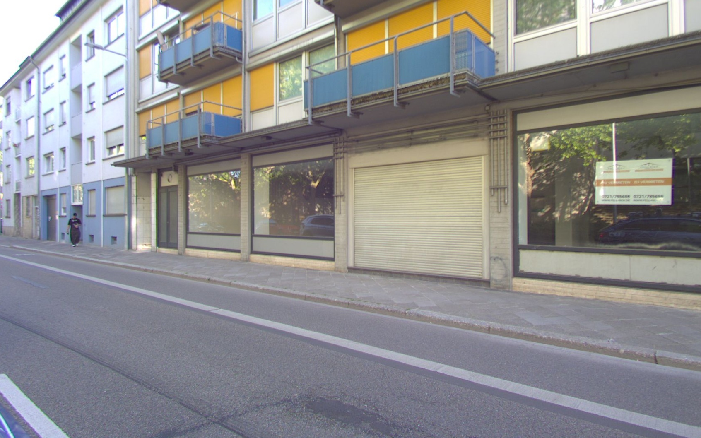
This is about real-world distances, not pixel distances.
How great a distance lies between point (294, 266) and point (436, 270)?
437 centimetres

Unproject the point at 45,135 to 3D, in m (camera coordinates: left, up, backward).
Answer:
(20.74, 5.47, -26.82)

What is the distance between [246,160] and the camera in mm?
12943

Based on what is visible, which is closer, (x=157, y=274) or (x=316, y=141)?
(x=316, y=141)

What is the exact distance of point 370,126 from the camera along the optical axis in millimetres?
9901

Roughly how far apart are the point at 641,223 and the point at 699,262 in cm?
1402

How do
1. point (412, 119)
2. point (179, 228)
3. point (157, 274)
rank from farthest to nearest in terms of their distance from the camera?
point (179, 228)
point (157, 274)
point (412, 119)

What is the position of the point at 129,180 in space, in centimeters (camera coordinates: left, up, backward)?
(1010, 171, -1832)

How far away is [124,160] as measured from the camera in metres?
18.6

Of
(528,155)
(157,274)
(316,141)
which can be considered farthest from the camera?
(157,274)

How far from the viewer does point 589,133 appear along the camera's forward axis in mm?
8099

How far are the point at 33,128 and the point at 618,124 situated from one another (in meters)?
35.5

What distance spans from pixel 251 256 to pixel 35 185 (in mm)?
25031

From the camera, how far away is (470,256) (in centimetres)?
855

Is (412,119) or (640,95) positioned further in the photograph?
(412,119)

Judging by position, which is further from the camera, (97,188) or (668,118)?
(97,188)

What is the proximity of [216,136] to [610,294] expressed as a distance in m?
10.4

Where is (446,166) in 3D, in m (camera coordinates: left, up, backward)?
(-2.02, 1.08, -8.90)

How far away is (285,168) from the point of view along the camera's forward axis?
42.6ft

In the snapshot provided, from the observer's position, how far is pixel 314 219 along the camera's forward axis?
21.1 metres

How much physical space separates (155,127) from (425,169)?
42.1 feet

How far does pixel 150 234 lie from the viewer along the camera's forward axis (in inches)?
723

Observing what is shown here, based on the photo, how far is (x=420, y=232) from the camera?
9275 millimetres
